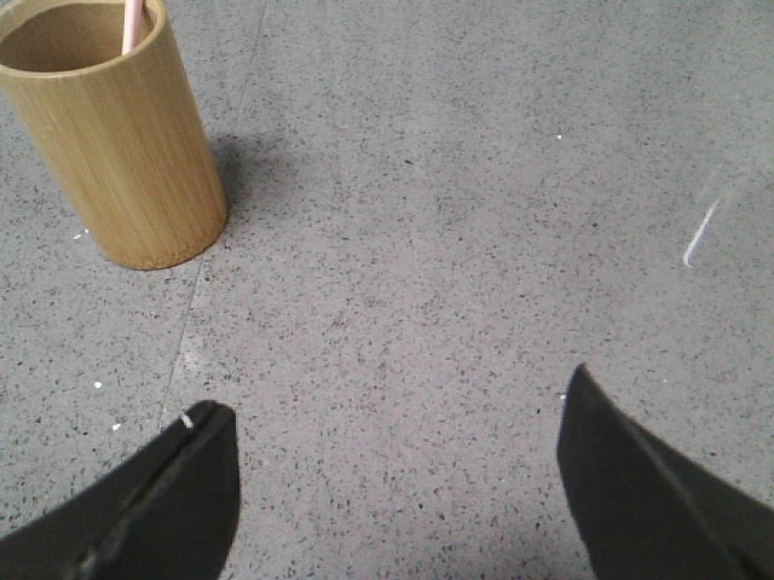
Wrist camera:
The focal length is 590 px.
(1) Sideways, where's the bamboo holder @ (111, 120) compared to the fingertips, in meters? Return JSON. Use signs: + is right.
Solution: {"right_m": -0.126}
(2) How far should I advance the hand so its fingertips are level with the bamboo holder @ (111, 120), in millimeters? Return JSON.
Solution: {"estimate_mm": 177}
